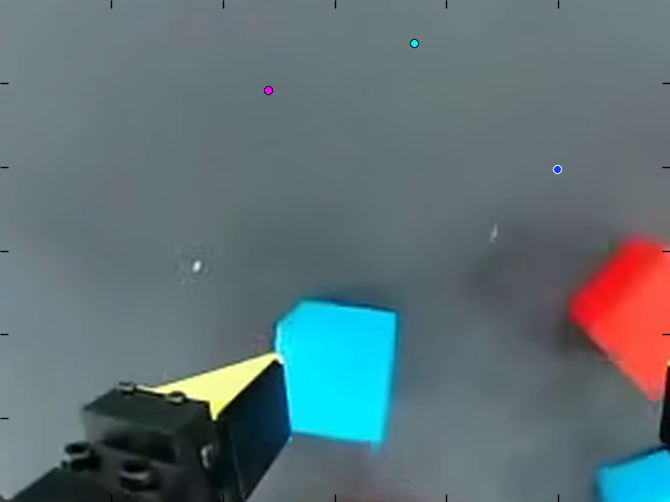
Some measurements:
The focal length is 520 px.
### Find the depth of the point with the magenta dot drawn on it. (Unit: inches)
6.2

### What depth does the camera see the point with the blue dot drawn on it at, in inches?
5.6

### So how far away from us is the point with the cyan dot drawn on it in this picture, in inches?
5.8

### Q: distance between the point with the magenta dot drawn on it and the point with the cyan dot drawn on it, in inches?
1.9

